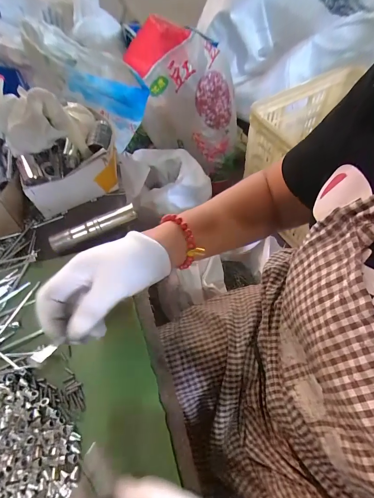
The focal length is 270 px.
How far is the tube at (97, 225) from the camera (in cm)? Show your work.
Edge pixels: (50, 247), (135, 211)
Actual span ≈ 12.8 cm
Span in pixels = √((135 - 50)² + (247 - 211)²) = 92 px
Distance from the camera = focal length × actual span / span in pixels = 270 × 12.8 / 92 = 37.6 cm
